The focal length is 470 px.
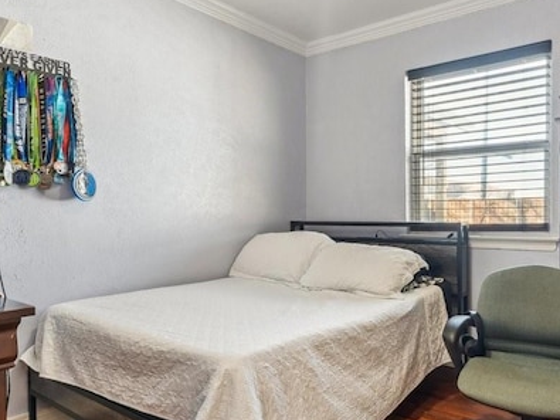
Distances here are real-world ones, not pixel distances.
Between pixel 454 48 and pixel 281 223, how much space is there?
1793 mm

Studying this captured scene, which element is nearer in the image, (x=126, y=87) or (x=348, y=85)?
(x=126, y=87)

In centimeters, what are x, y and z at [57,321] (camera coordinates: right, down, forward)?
(-104, 53, 229)

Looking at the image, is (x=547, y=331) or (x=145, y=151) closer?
(x=547, y=331)

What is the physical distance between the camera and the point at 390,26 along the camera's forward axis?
3.41 m

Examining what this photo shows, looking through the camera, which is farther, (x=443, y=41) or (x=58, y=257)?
(x=443, y=41)

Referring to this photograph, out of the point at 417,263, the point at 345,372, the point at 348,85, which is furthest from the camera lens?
the point at 348,85

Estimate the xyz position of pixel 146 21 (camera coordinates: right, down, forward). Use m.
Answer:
(-0.79, -1.12, 2.90)

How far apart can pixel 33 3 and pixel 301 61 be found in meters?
2.09

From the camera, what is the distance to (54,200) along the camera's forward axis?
8.22 ft

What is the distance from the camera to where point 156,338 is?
1.83 metres

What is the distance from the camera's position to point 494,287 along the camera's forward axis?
7.63 ft

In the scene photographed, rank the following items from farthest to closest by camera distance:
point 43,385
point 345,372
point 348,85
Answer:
point 348,85 > point 43,385 > point 345,372

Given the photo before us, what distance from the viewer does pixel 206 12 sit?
321 centimetres

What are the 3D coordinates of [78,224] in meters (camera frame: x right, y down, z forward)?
(-1.07, 0.08, 2.60)

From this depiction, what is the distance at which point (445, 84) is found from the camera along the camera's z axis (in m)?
3.21

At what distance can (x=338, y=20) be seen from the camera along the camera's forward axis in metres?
3.44

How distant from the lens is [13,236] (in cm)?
236

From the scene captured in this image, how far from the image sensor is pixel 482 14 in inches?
118

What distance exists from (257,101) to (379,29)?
105cm

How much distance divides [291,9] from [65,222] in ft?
6.62

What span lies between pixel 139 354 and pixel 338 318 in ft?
2.81

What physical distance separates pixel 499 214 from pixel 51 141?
2633 mm
